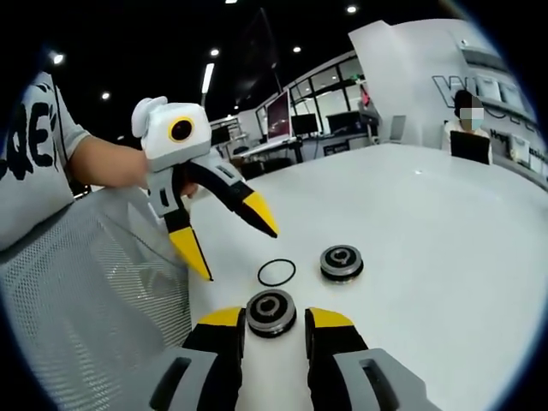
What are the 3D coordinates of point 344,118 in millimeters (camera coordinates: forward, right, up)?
(2669, 1211, 1747)

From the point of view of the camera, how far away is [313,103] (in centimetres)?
338.7

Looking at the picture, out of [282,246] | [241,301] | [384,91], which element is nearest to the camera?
[241,301]

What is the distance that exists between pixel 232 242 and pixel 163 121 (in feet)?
0.67

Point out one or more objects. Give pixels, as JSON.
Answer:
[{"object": "loose black rubber ring", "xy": [276, 272]}]

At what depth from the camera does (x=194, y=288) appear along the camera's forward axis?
19.9cm

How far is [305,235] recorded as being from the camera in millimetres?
254

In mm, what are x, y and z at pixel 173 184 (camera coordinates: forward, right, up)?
(165, -106, 35)

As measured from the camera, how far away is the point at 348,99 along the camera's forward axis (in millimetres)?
2714

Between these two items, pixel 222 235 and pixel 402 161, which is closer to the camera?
pixel 222 235

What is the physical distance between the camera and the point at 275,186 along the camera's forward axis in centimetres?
51.4

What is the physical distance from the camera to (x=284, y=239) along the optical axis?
0.838ft

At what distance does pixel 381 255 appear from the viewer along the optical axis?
0.18m

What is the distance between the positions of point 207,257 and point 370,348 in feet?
0.79

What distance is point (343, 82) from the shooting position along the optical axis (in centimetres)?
256.2

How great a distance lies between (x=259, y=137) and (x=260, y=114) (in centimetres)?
72.7

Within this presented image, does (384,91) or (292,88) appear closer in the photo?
(384,91)

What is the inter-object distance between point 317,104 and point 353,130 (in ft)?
5.96
